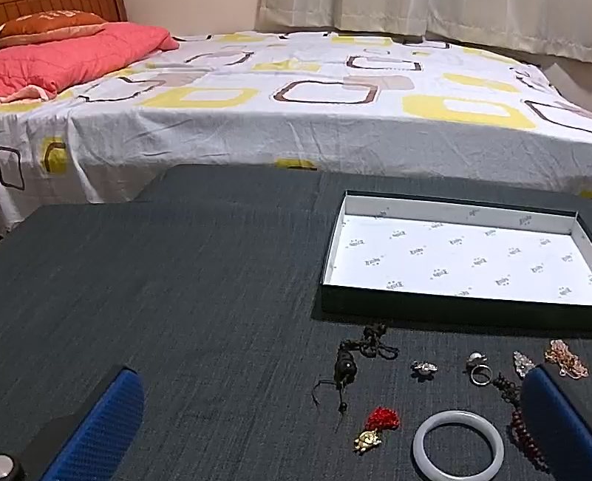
Question: Looking at this photo, what's the depth of point (450,383)? Roughly is fine.
Answer: 35 cm

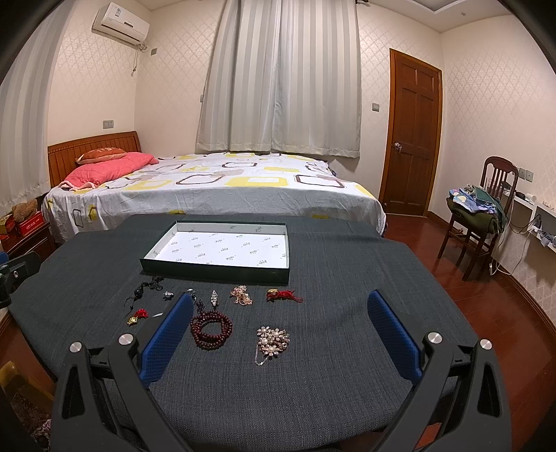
Question: Looking at this photo, what's the depth of point (283,195)? Roughly is fine.
Answer: 78 cm

